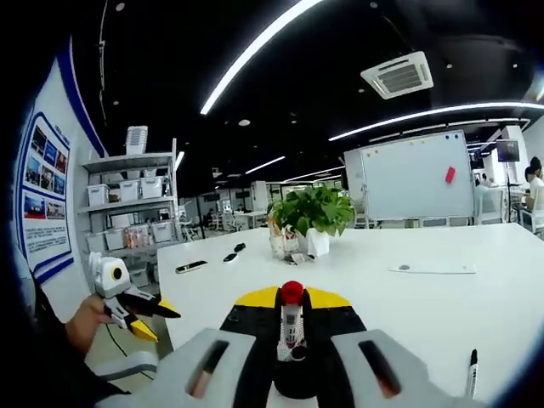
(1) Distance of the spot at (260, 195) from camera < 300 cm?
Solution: no
